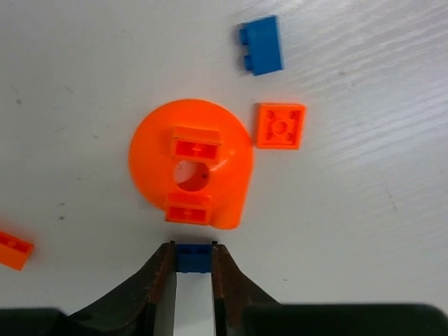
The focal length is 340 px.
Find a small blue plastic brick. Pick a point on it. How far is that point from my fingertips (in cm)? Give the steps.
Where the fingertips would meet: pixel (194, 252), depth ≈ 14.9 cm
Small blue plastic brick: pixel (257, 34), depth ≈ 10.4 cm
Ahead = object depth - fingertip depth = 10.4 - 14.9 = -4.5 cm
Right of the fingertips ≈ 2.1 cm
Down from the fingertips ≈ -7.2 cm
Distance = √(ahead² + right² + down²) = √((-4.5)² + 2.1² + (-7.2)²) = 8.7 cm
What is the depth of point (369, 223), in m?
0.15
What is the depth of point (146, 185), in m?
0.13
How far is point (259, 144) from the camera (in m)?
0.12
